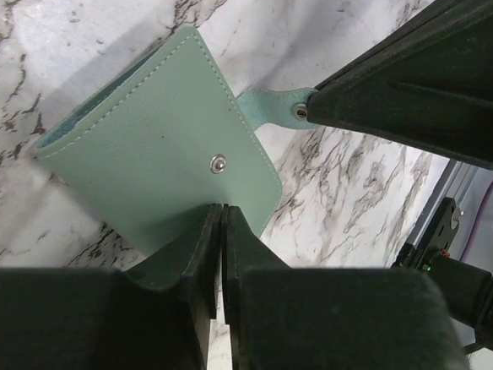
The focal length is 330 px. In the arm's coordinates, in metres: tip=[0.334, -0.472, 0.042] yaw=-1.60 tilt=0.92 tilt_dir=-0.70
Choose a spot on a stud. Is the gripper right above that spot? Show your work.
Stud: pixel (218, 165)
Going straight down, the gripper lands at: (221, 213)
Gap right in the image ~ -0.002 m
Gap up in the image ~ 0.022 m
Image right, in the arm's axes = (cos(yaw), sin(yaw)) = (cos(-1.60), sin(-1.60)) = (-0.029, -1.000)
Image up, in the arm's axes = (-sin(yaw), cos(yaw)) = (1.000, -0.029)
Move = gap right * image right + gap up * image up = -0.002 * (-0.029, -1.000) + 0.022 * (1.000, -0.029) = (0.022, 0.001) m
New position = tip + move = (0.334, -0.472) + (0.022, 0.001) = (0.356, -0.471) m
Distance to move = sqrt(0.022**2 + 0.001**2) = 0.022 m
Lined up (within 0.02 m)? 0.022 >= 0.02, so no
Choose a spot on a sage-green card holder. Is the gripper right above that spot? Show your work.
Sage-green card holder: pixel (150, 151)
Going straight down, the gripper lands at: (221, 213)
Gap right in the image ~ -0.034 m
Gap up in the image ~ 0.031 m
Image right, in the arm's axes = (cos(yaw), sin(yaw)) = (cos(-1.60), sin(-1.60)) = (-0.029, -1.000)
Image up, in the arm's axes = (-sin(yaw), cos(yaw)) = (1.000, -0.029)
Move = gap right * image right + gap up * image up = -0.034 * (-0.029, -1.000) + 0.031 * (1.000, -0.029) = (0.032, 0.033) m
New position = tip + move = (0.334, -0.472) + (0.032, 0.033) = (0.366, -0.439) m
Distance to move = sqrt(0.032**2 + 0.033**2) = 0.046 m
Lined up (within 0.02 m)? 0.046 >= 0.02, so no
